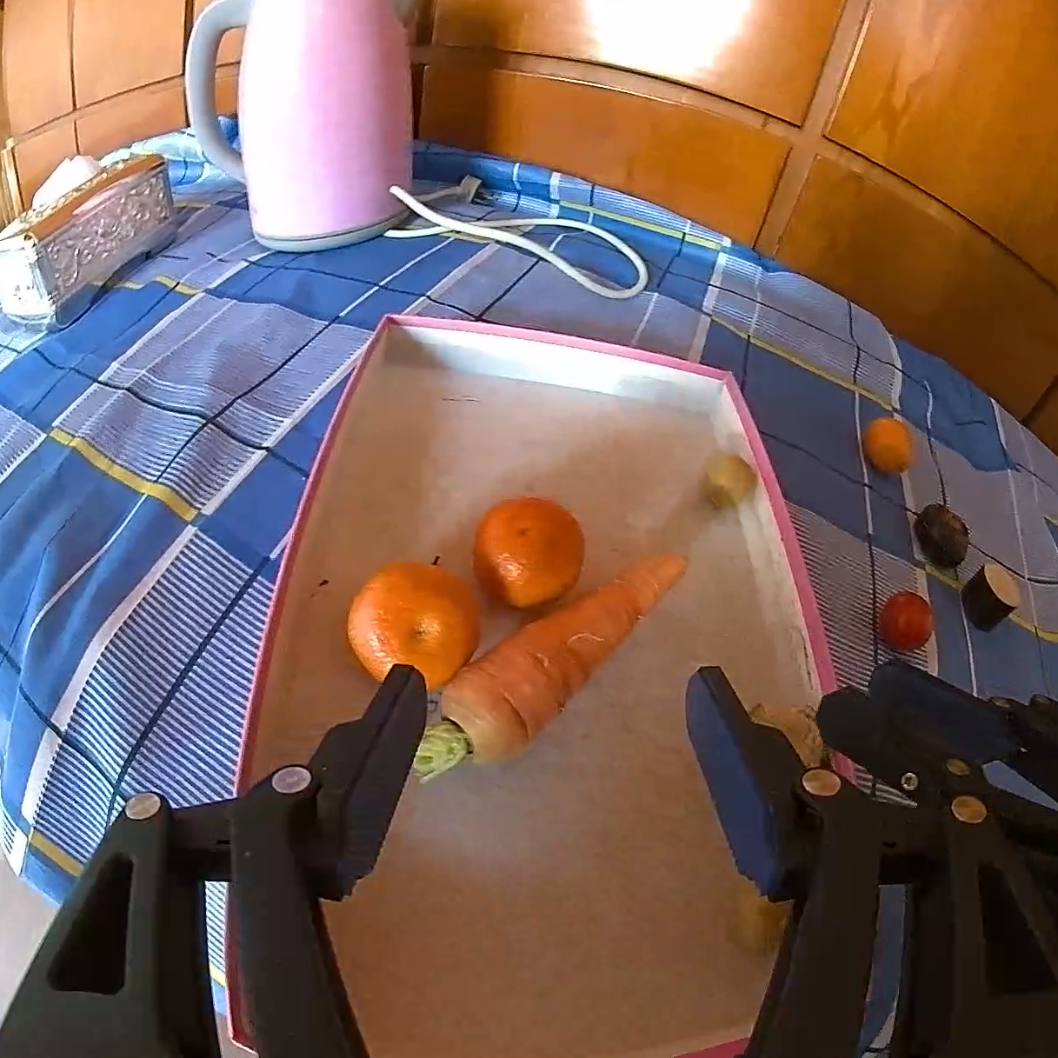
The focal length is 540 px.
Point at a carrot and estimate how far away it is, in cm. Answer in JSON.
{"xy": [560, 655], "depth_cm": 15.9}
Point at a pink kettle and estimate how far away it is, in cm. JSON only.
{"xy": [321, 103], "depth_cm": 26.3}
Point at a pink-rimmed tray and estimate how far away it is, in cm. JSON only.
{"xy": [760, 459], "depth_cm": 24.0}
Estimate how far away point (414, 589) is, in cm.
15.4
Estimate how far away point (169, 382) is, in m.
0.244
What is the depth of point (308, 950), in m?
0.042
